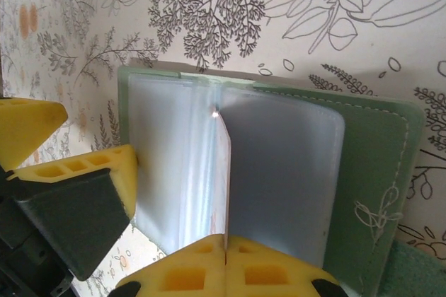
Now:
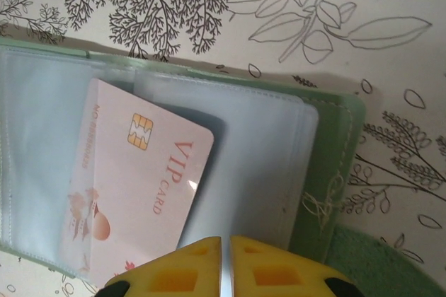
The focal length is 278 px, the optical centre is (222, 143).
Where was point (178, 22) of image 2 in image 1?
[229, 34]
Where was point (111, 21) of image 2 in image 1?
[185, 42]
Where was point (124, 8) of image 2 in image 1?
[192, 30]
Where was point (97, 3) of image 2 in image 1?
[176, 30]
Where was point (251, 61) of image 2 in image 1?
[285, 56]
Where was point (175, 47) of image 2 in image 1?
[227, 54]
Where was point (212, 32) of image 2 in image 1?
[253, 37]
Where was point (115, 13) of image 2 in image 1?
[187, 35]
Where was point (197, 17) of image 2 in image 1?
[242, 27]
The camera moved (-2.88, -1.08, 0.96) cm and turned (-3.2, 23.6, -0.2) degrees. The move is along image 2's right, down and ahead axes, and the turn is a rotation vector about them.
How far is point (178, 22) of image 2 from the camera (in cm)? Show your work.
In image 1: (229, 34)
Lens distortion: small
With the camera's turn undone = (229, 34) rotated by (3.2, -23.6, 0.2) degrees = (108, 6)
Disparity in x = 108 - 178 = -70 px
Pixels from centre = 108 - 222 = -114 px
Depth = (focal length * move right - pixels from centre * move ahead) / disparity = (278 * (-2.88) - (-114) * 0.96) / (-70) = (-800.64 - (-109.44)) / (-70) = -691.2 / (-70) = 9.9 cm
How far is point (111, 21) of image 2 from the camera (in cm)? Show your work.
In image 1: (185, 42)
Lens distortion: small
With the camera's turn undone = (185, 42) rotated by (3.2, -23.6, 0.2) degrees = (51, 5)
Disparity in x = 51 - 111 = -60 px
Pixels from centre = 51 - 222 = -171 px
Depth = (focal length * move right - pixels from centre * move ahead) / disparity = (278 * (-2.88) - (-171) * 0.96) / (-60) = (-800.64 - (-164.16)) / (-60) = -636.48 / (-60) = 10.6 cm
